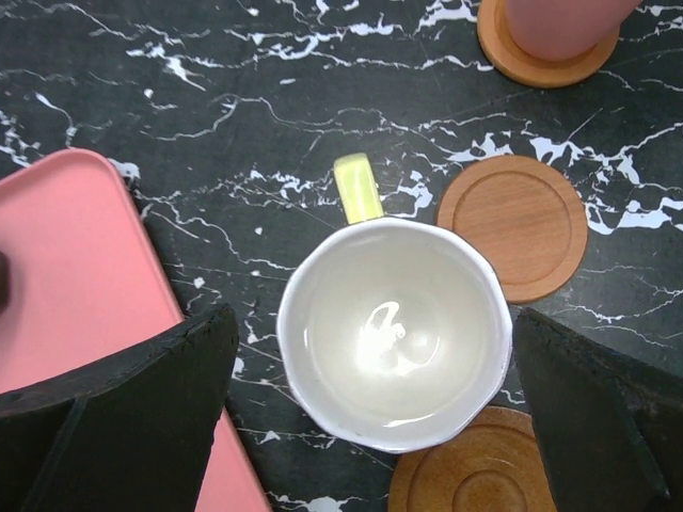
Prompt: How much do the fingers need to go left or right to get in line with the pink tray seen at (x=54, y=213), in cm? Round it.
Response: 21 cm to the left or so.

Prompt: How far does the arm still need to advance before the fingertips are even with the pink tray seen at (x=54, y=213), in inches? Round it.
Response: 5 in along the approach axis.

